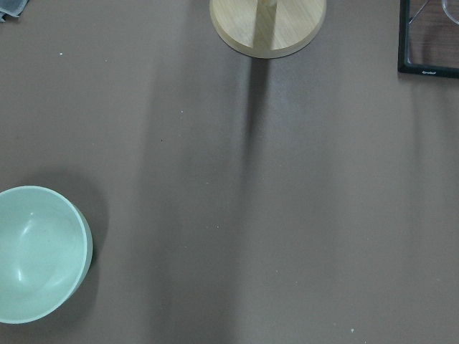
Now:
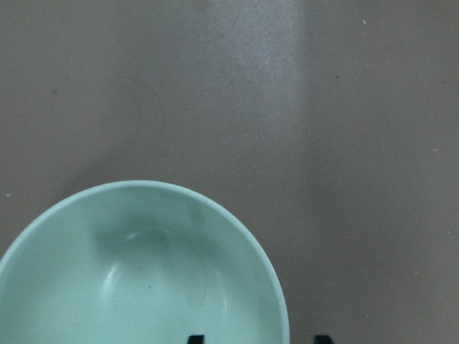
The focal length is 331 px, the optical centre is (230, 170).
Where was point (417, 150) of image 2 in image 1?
[198, 182]
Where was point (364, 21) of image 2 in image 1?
[182, 111]
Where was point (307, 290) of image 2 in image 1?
[129, 249]
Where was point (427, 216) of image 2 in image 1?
[197, 217]
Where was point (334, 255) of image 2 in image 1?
[146, 233]
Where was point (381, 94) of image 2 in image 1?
[184, 151]
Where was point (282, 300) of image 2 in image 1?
[89, 242]
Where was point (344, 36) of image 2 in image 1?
[170, 119]
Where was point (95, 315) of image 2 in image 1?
[22, 251]
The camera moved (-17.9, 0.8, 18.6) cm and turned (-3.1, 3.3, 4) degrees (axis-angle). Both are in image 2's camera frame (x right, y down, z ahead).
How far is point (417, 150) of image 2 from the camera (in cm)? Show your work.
In image 1: (198, 182)
Lens distortion: small
With the camera's turn undone = (198, 182) rotated by (3.1, -3.3, -4) degrees = (179, 167)
Parallax in x = 179 - 417 = -238 px
Pixels from centre = 179 - 230 = -51 px
Depth = (focal length · move right - pixels from centre · move ahead) / parallax = (331 · (-17.9) - (-51) · 18.6) / (-238) = (-5924.9 - (-948.6)) / (-238) = -4976.3 / (-238) = 20.9 cm
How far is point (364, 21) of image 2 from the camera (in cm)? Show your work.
In image 1: (182, 111)
Lens distortion: small
With the camera's turn undone = (182, 111) rotated by (3.1, -3.3, -4) degrees = (157, 96)
Parallax in x = 157 - 364 = -207 px
Pixels from centre = 157 - 230 = -73 px
Depth = (focal length · move right - pixels from centre · move ahead) / parallax = (331 · (-17.9) - (-73) · 18.6) / (-207) = (-5924.9 - (-1357.8)) / (-207) = -4567.1 / (-207) = 22.1 cm
